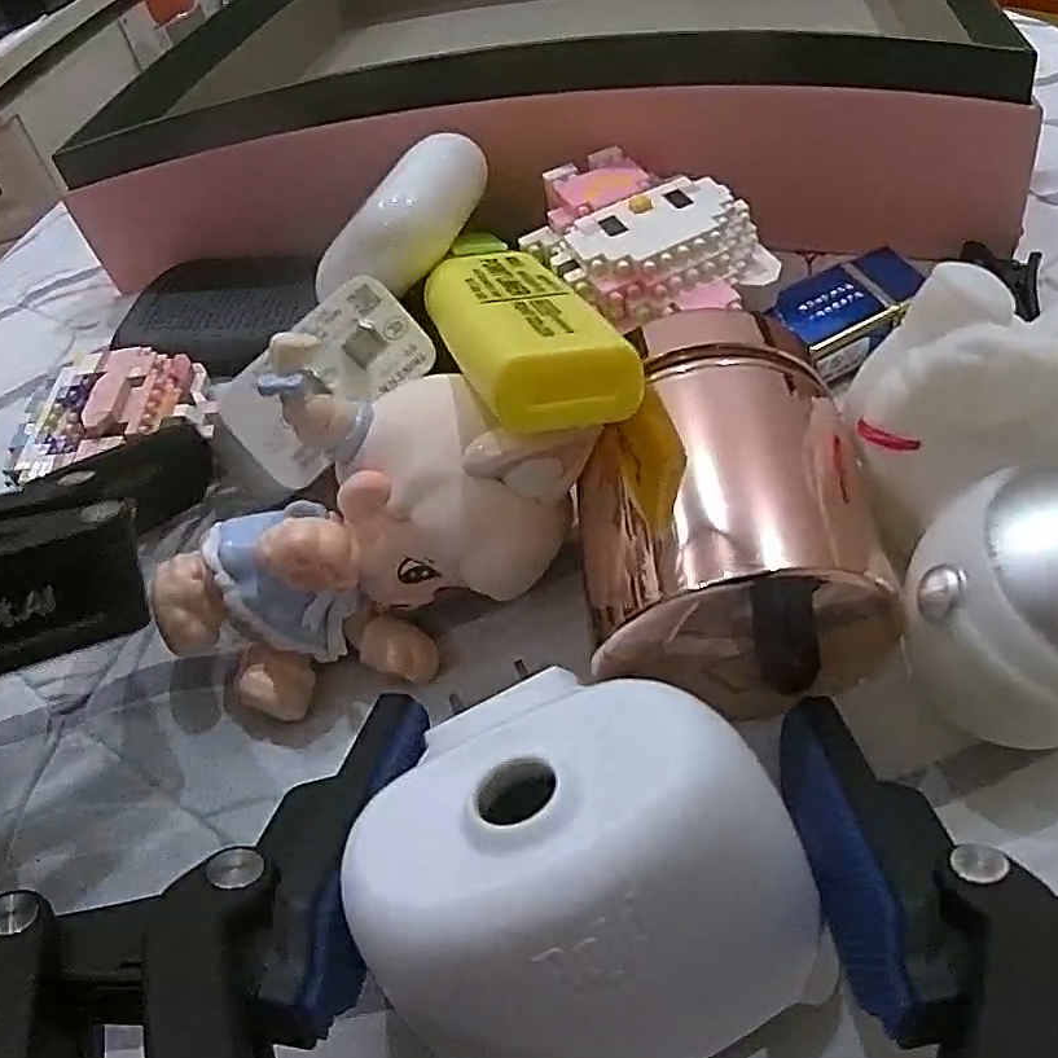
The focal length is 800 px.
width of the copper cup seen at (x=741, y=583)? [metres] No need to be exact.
0.04 metres
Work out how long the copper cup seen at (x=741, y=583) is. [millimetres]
66 millimetres
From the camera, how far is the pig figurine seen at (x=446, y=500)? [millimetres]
120 millimetres
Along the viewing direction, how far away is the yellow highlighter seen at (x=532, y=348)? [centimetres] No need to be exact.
10 centimetres
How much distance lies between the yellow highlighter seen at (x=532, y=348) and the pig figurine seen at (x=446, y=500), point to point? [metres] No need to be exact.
0.03 metres
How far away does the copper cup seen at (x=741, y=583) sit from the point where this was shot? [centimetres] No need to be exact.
10 centimetres
